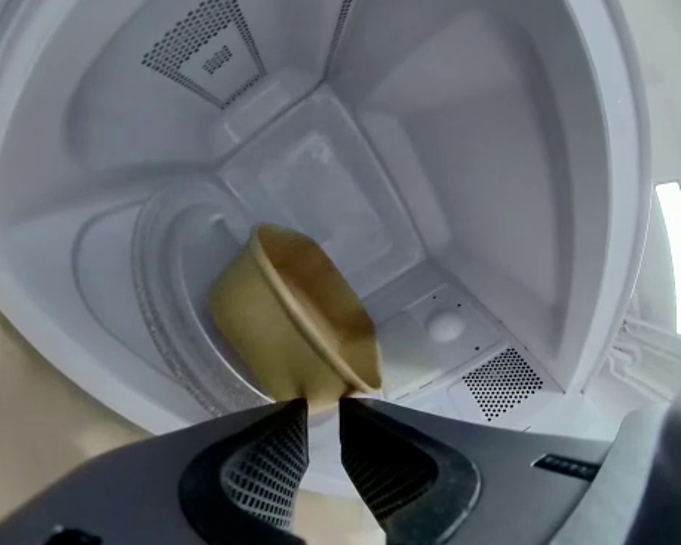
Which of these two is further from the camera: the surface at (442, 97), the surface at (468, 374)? the surface at (468, 374)
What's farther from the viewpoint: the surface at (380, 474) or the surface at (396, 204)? the surface at (396, 204)
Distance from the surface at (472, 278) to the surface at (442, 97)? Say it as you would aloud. seven inches
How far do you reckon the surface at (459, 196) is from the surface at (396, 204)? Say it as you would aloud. five inches
